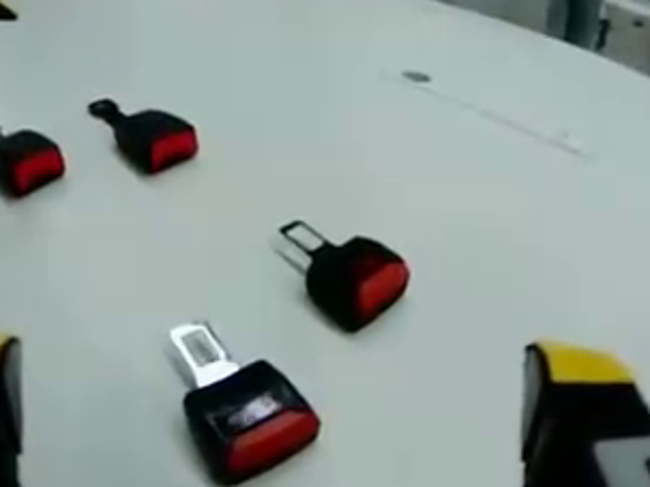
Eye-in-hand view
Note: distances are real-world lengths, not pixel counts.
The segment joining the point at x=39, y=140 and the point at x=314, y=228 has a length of 23cm.
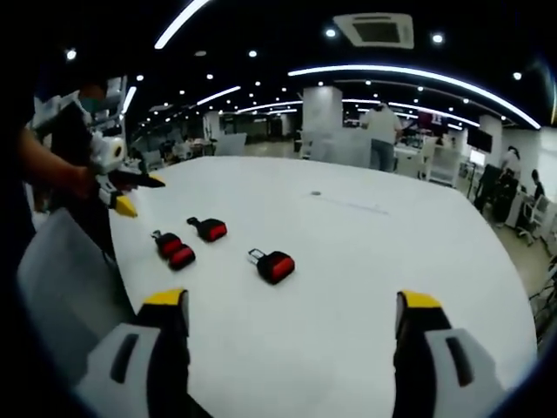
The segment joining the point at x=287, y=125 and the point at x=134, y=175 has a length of 613cm.
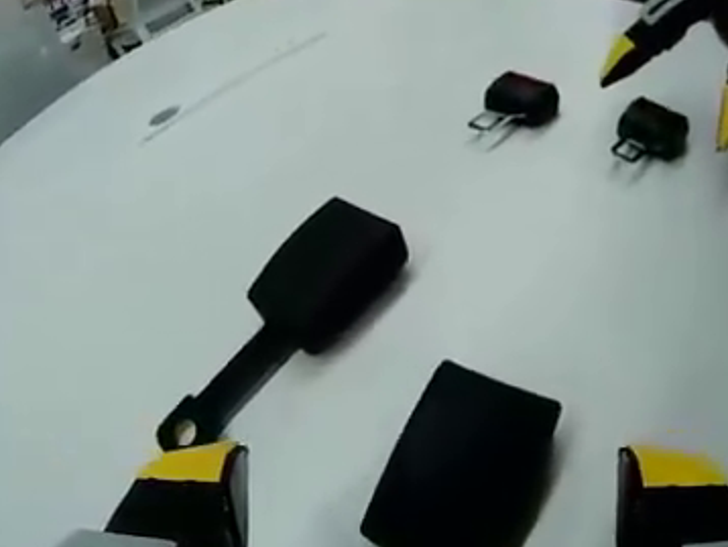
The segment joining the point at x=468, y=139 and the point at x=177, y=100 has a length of 34cm.
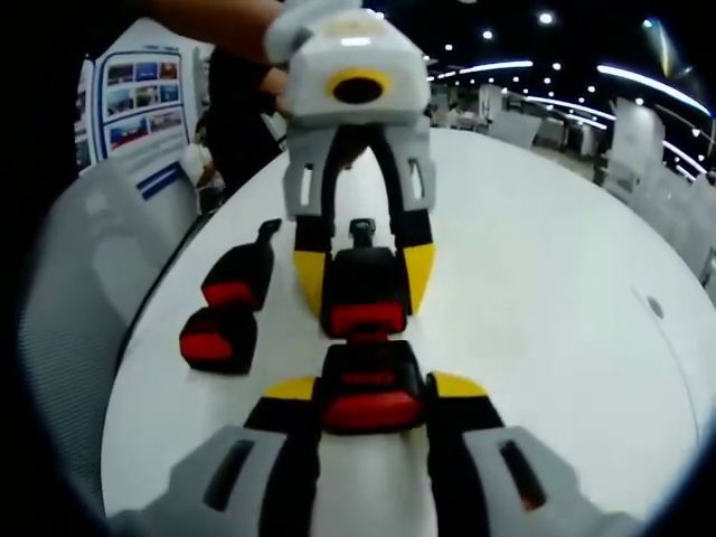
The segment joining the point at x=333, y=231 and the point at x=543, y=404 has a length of 18cm.
